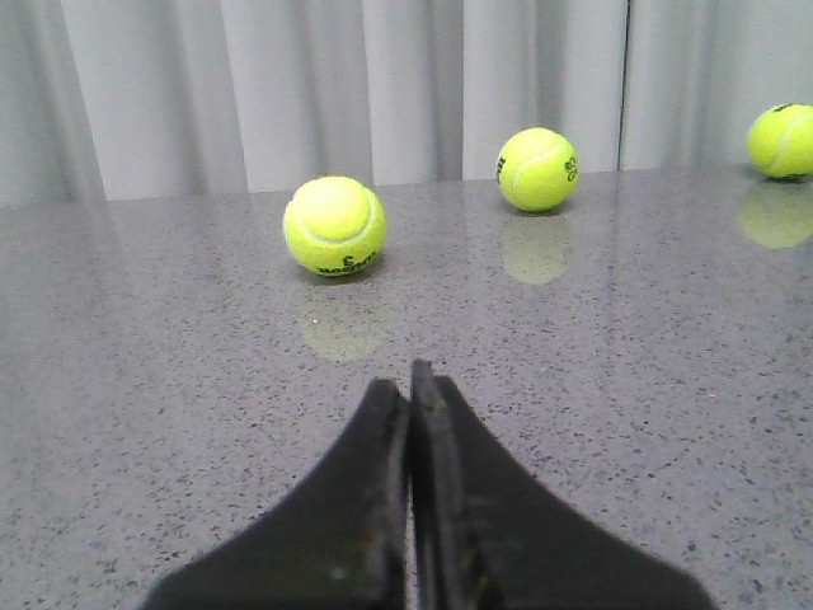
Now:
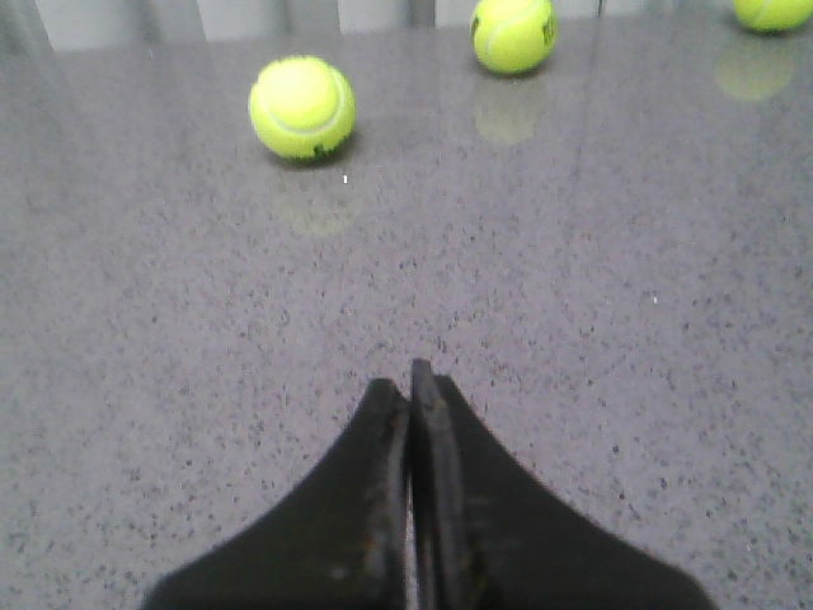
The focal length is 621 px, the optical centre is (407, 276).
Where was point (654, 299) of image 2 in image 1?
[713, 395]
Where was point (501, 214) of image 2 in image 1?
[534, 319]
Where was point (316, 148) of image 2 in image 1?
[346, 259]
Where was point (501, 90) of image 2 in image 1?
[528, 224]
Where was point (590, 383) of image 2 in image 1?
[650, 476]
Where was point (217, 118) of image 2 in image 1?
[251, 247]
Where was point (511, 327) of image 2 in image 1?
[553, 419]
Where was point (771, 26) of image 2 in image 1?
[789, 171]
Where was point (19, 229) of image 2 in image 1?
[40, 333]
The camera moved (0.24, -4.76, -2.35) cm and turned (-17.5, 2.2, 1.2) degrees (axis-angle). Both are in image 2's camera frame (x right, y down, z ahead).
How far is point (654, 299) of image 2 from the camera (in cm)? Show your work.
Same point in image 1: (713, 395)
Lens distortion: small
With the camera's turn undone = (713, 395) rotated by (17.5, -2.2, -1.2) degrees = (681, 197)
Parallax in y = 197 − 299 = -102 px
Pixels from centre = 197 − 276 = -79 px
Depth = (focal length × move down − pixels from centre × move ahead) ÷ parallax = (621 × (-4.76) − (-79) × (-2.35)) ÷ (-102) = (-2955.96 − 185.65) ÷ (-102) = -3141.61 ÷ (-102) = 30.8 cm
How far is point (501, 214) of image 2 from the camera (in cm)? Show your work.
Same point in image 1: (534, 319)
Lens distortion: small
With the camera's turn undone = (534, 319) rotated by (17.5, -2.2, -1.2) degrees = (511, 124)
Parallax in y = 124 − 214 = -90 px
Pixels from centre = 124 − 276 = -152 px
Depth = (focal length × move down − pixels from centre × move ahead) ÷ parallax = (621 × (-4.76) − (-152) × (-2.35)) ÷ (-90) = (-2955.96 − 357.2) ÷ (-90) = -3313.16 ÷ (-90) = 36.8 cm
